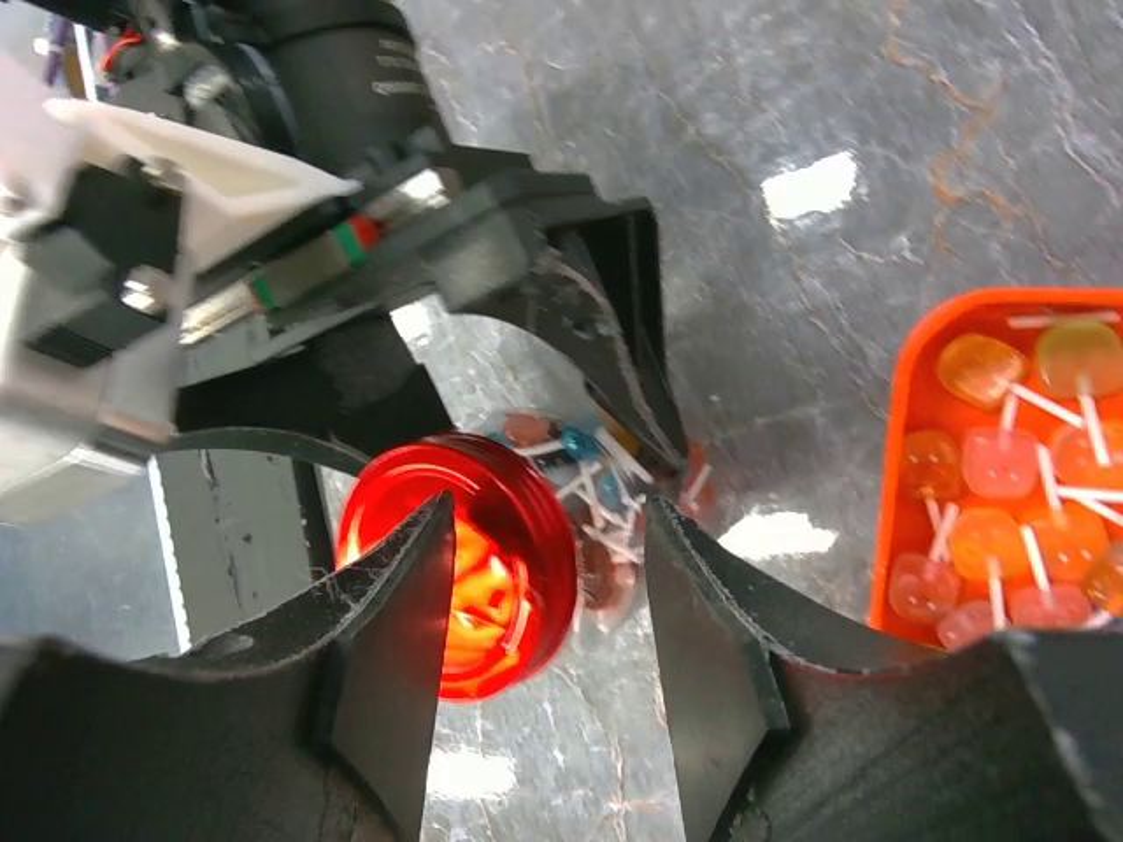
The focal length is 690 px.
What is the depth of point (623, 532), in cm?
19.3
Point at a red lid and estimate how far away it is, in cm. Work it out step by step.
Pixel: (516, 551)
Edges: (387, 453), (550, 660)
Span in pixels = √((550 - 387)² + (660 - 453)²) = 263 px
True span ≈ 6.1 cm
Depth = focal length · true span / span in pixels = 690 · 6.1 / 263 = 16.0 cm
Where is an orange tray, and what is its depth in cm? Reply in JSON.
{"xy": [922, 404], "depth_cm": 21.7}
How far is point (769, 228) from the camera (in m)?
0.243
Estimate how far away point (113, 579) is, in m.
0.456
